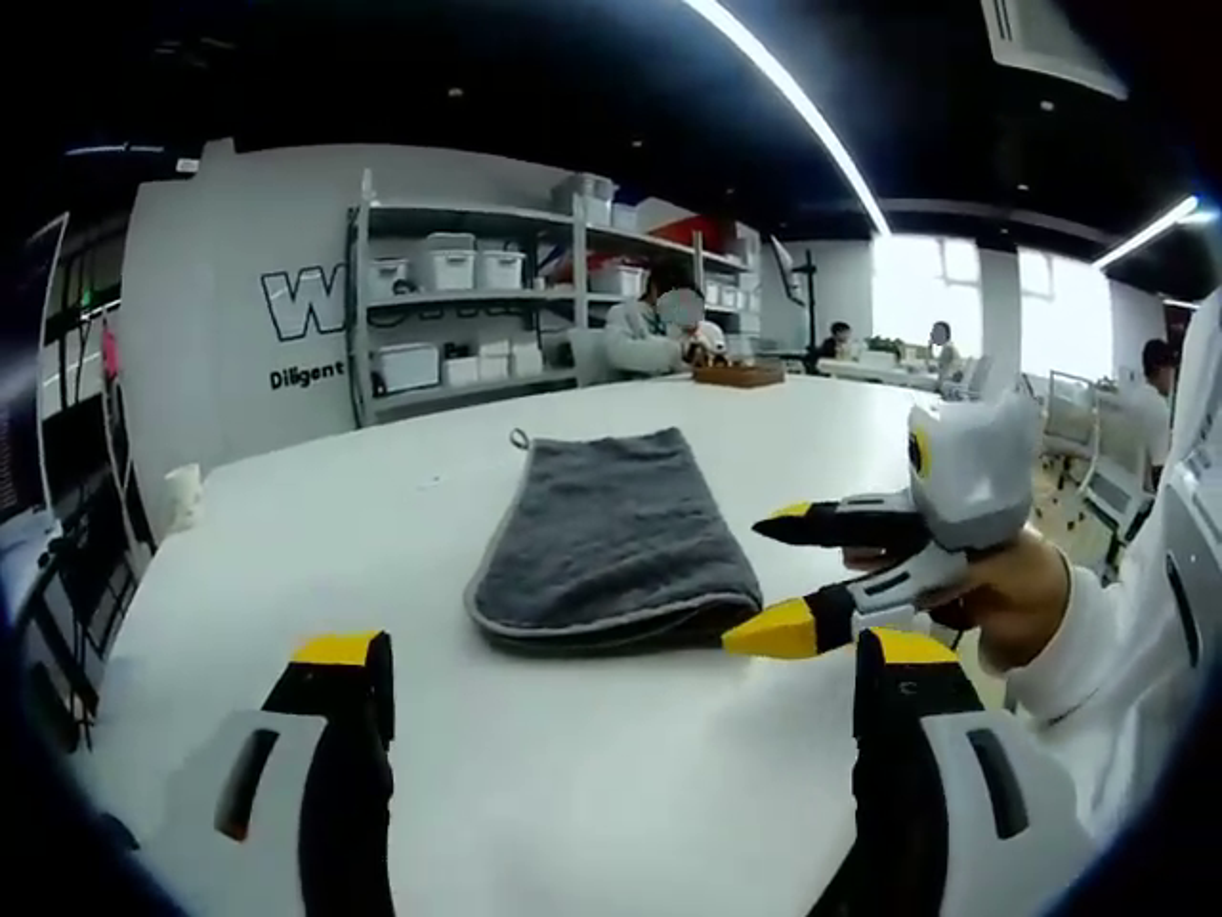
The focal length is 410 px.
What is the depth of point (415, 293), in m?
1.856
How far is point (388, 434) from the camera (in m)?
0.878
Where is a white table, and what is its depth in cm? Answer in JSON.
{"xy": [382, 554], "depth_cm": 34.0}
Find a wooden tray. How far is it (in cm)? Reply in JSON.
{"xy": [739, 373], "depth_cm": 142.3}
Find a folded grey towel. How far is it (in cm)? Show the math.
Location: (611, 545)
Edges: (486, 553), (731, 534)
Apparent size = sqrt((731 - 486)^2 + (553 - 534)^2) = 246 px
Real size: about 20.0 cm
Distance from the camera = focal length * real size / apparent size = 410 * 20.0 / 246 = 33.3 cm
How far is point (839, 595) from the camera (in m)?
0.166
